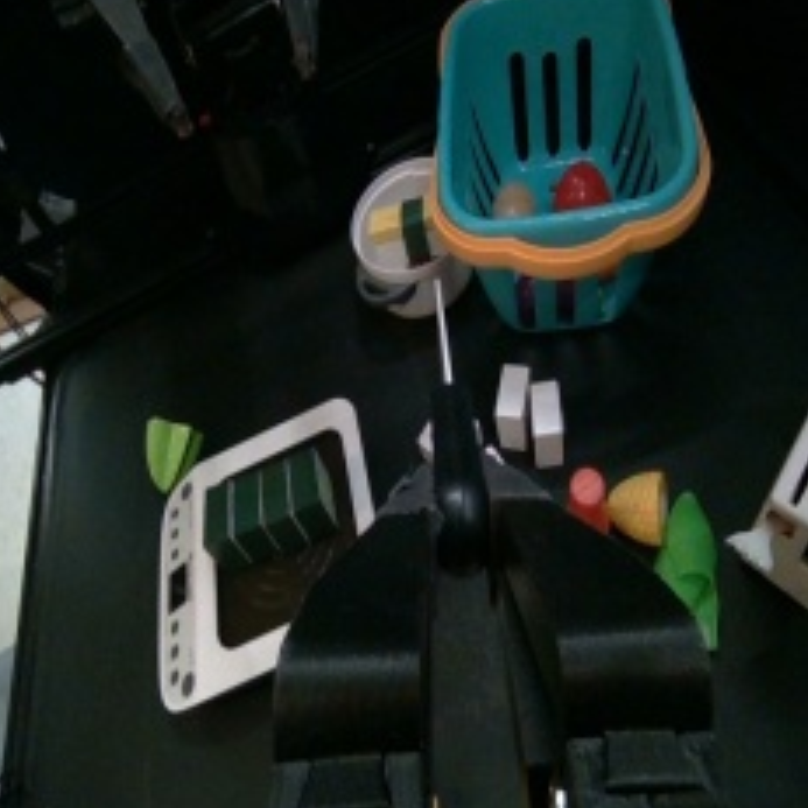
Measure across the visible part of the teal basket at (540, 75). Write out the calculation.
Real size ≈ 17.9 cm
Opposite edges: (438, 153), (708, 153)
Size in pixels = 708 − 438 = 270 px
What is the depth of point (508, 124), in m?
0.531
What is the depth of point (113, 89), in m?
0.618
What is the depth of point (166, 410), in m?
0.535
